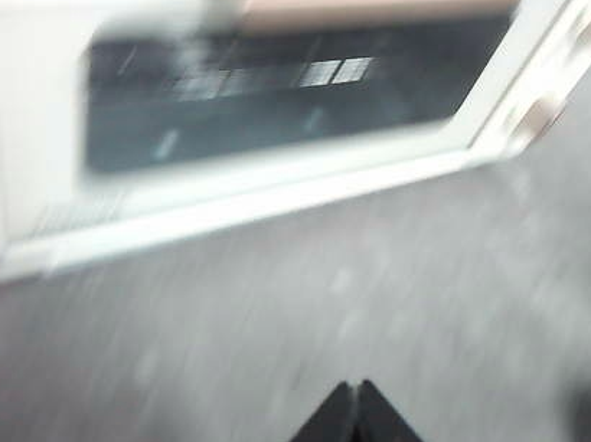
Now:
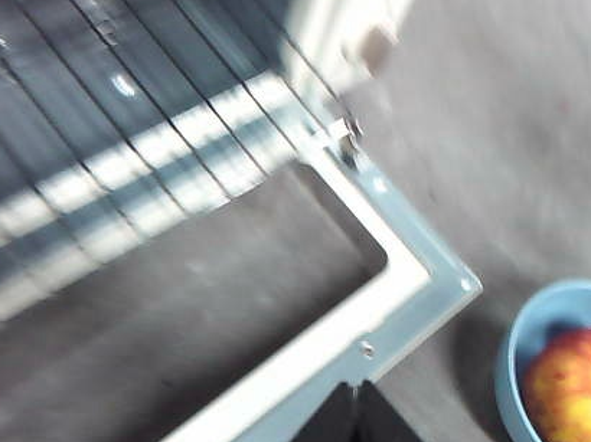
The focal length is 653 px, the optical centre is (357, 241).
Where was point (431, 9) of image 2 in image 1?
[567, 125]
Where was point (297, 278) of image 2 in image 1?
[428, 316]
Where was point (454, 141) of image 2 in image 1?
[583, 235]
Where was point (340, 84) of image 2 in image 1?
[489, 157]
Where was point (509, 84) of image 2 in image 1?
out of view
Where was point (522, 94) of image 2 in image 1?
out of view
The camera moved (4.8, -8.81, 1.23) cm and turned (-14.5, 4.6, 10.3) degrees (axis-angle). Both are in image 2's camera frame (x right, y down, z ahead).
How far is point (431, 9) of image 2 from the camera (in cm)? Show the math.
Same point in image 1: (567, 125)
Lens distortion: small
With the camera's turn undone = (567, 125) rotated by (14.5, -4.6, -10.3) degrees = (485, -87)
Disparity in y = -87 - 9 = -96 px
Pixels from centre = -87 - 241 = -328 px
Depth = (focal length · move down - pixels from centre · move ahead) / disparity = (653 · (-8.81) - (-328) · 1.23) / (-96) = (-5752.93 - (-403.44)) / (-96) = -5349.49 / (-96) = 55.7 cm
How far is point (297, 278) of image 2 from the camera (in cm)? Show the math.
Same point in image 1: (428, 316)
Lens distortion: small
With the camera's turn undone = (428, 316) rotated by (14.5, -4.6, -10.3) degrees = (373, 141)
Disparity in y = 141 - 278 = -137 px
Pixels from centre = 141 - 241 = -100 px
Depth = (focal length · move down - pixels from centre · move ahead) / disparity = (653 · (-8.81) - (-100) · 1.23) / (-137) = (-5752.93 - (-123)) / (-137) = -5629.93 / (-137) = 41.1 cm
